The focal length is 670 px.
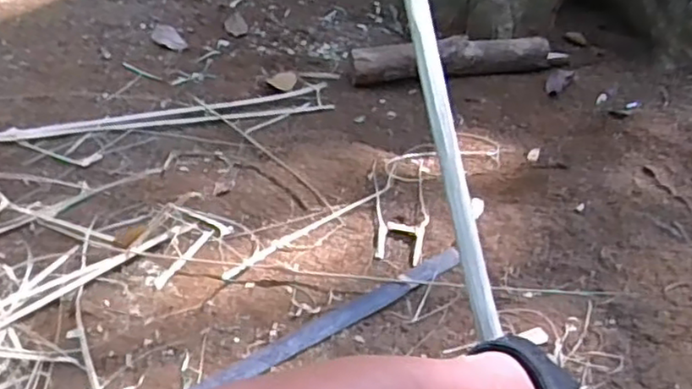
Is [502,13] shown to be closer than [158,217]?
No

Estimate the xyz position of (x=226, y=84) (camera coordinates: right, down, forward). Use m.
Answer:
(-0.242, -0.223, 1.354)

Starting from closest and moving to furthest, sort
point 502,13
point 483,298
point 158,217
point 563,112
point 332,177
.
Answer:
1. point 483,298
2. point 158,217
3. point 332,177
4. point 563,112
5. point 502,13

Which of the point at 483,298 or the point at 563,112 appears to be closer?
the point at 483,298

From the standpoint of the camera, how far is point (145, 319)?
88.3cm

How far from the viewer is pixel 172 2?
5.227 feet

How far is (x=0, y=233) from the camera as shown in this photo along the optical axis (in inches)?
39.20

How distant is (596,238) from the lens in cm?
101.7

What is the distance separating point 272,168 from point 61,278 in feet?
1.260

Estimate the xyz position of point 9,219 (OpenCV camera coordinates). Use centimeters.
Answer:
(-51.0, 3.8, 101.4)

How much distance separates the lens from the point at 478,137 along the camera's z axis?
4.152ft

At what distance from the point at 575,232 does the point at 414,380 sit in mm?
794

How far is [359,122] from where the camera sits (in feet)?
4.190

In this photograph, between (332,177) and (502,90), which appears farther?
(502,90)

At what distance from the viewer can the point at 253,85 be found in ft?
4.442

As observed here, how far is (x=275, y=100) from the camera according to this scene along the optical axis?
130.9 centimetres

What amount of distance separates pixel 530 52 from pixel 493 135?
27.2 cm

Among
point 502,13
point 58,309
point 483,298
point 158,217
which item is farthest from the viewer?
point 502,13

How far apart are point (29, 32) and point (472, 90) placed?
0.955 metres

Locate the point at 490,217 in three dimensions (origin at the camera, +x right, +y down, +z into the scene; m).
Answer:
(0.226, 0.036, 1.048)

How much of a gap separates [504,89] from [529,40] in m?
0.136

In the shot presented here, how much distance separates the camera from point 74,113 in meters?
1.230

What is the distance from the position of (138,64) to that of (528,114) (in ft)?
2.624
